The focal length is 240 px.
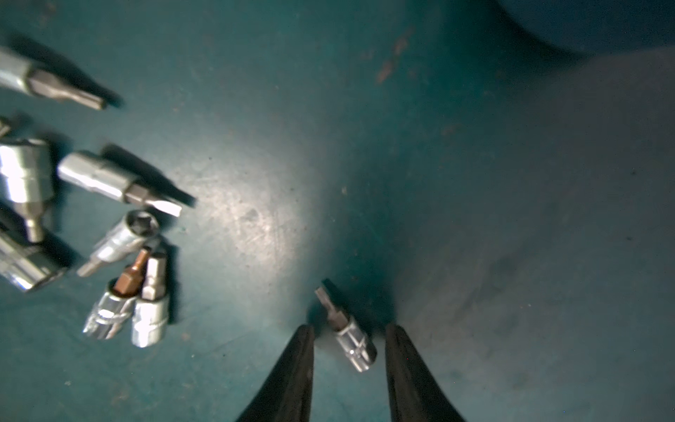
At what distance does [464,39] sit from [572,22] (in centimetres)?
3.2

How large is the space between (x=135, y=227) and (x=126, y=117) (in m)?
0.036

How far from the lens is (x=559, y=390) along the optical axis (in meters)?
0.109

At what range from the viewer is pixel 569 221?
0.292ft

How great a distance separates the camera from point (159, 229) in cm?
8.9

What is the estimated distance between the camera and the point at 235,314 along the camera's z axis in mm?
102

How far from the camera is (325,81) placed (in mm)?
78

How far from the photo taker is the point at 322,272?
0.096m

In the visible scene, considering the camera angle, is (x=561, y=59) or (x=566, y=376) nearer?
(x=561, y=59)

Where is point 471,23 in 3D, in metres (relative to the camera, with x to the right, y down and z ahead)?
(0.040, -0.053, 0.073)

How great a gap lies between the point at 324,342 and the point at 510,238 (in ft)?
0.283

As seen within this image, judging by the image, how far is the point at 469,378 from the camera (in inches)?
4.27

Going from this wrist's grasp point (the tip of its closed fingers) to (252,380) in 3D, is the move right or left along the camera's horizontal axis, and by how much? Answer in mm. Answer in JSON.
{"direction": "left", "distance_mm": 42}

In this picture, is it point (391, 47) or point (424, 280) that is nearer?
point (391, 47)

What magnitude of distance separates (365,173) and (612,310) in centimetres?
11.7

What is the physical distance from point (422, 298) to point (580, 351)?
0.076 metres

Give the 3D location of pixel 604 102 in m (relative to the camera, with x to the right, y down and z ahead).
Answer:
(0.087, -0.032, 0.078)

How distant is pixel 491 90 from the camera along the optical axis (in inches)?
3.07

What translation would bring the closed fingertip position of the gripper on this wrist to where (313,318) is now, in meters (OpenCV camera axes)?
(-0.012, -0.006, 0.006)

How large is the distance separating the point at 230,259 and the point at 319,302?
4.0 centimetres

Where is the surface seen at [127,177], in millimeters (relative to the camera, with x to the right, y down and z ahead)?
(-72, -10, 80)

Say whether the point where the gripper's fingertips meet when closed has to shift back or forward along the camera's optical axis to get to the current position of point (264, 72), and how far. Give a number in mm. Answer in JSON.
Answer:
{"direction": "back", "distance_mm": 18}

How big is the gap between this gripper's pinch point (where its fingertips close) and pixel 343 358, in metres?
0.018

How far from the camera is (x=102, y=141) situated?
0.083 m
